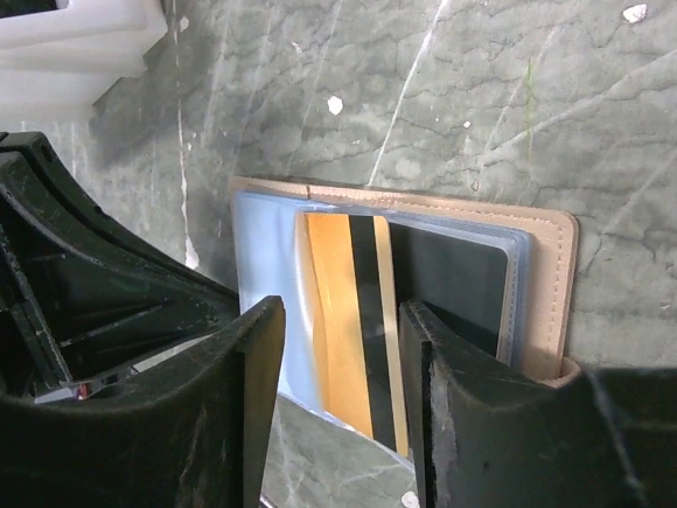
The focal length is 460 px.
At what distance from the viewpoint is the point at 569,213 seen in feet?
0.390

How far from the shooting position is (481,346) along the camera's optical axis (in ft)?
0.452

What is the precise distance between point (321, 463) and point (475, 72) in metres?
0.188

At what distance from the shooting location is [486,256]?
13.0 centimetres

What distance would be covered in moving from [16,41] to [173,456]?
216 mm

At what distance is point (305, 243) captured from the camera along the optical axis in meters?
0.181

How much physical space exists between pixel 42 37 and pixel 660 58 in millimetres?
231

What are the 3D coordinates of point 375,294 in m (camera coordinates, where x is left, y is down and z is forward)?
(-0.013, 0.014, 0.162)

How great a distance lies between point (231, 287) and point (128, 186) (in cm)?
12.6

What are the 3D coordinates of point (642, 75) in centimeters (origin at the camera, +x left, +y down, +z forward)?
(-7.0, -4.1, 10.1)

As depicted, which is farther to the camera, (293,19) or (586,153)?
(293,19)

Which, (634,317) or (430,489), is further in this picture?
(634,317)

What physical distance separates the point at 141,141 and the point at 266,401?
0.740 feet

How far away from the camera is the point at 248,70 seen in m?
0.201

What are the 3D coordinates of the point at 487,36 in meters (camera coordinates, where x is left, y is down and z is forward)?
(-0.041, -0.060, 0.125)

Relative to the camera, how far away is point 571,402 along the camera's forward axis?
36 millimetres

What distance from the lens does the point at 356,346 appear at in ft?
0.569

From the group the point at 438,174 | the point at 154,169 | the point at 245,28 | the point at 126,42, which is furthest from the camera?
the point at 154,169

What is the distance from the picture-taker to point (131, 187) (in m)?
0.314

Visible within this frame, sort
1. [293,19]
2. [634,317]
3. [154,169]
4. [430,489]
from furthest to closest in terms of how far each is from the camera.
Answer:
[154,169]
[293,19]
[634,317]
[430,489]

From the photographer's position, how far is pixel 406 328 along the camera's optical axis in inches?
4.92

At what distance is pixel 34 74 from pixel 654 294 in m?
0.294

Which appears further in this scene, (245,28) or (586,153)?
(245,28)
